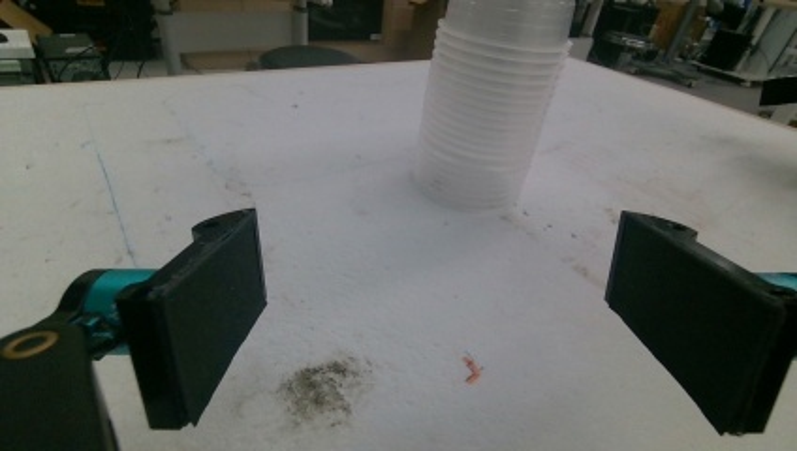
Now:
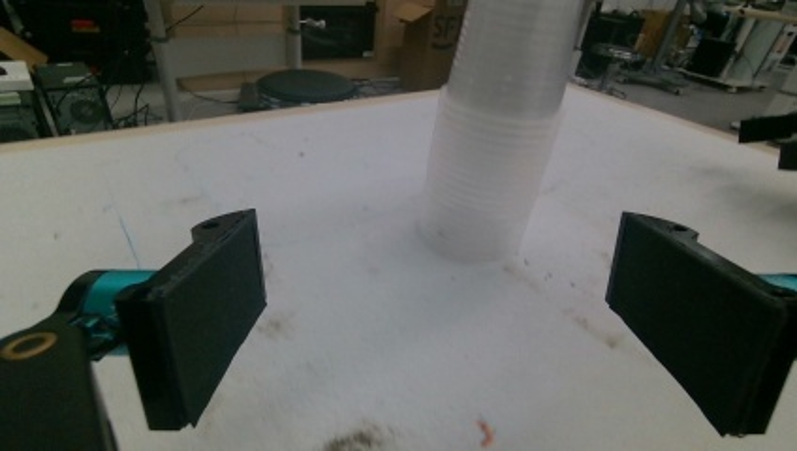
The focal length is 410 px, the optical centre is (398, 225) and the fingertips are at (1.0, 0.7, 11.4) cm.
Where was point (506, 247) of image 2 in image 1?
[504, 198]
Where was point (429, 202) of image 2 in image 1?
[423, 153]
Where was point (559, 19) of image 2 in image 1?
out of view
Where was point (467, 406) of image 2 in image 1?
[453, 343]
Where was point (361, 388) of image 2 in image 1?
[340, 320]
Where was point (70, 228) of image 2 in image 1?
[44, 160]
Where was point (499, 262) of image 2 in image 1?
[496, 211]
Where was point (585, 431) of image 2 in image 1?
[580, 372]
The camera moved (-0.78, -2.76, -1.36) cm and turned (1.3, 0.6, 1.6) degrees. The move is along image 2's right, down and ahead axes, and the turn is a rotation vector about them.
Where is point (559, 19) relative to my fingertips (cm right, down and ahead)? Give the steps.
Same point in image 1: out of view, so can't triangulate
Depth by eye ≈ 19.2 cm
Right of the camera ≈ 7.6 cm
Down from the camera ≈ -9.8 cm
From the fingertips = (right, down, depth) - fingertips = (7.6, -9.8, 19.2) - (1.0, 0.7, 11.4) = (6.6, -10.5, 7.8) cm
Would the fingertips close on that exact spot? no
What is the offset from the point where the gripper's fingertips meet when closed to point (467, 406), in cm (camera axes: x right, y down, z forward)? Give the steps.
Same point in image 1: (453, 343)
Lens distortion: small
With the camera's turn undone = (453, 343) rotated by (-1.3, -0.6, -1.6) degrees = (452, 351)
Disparity in y = 351 - 406 = -55 px
Pixels from centre = 351 - 225 = 126 px
Depth = (focal length · move down - pixels from centre · move ahead) / disparity = (410 · (-2.76) - 126 · (-1.36)) / (-55) = (-1131.6 - (-171.36)) / (-55) = -960.24 / (-55) = 17.5 cm
Right of the camera = (x - centre x) · depth / focal length = (467 - 398) · 17.5 / 410 = 2.9 cm
Down from the camera = (y - centre y) · depth / focal length = (406 - 225) · 17.5 / 410 = 7.7 cm
From the fingertips = (right, down, depth) - fingertips = (2.9, 7.7, 17.5) - (1.0, 0.7, 11.4) = (1.9, 7.0, 6.1) cm
Would the fingertips close on that exact spot? no
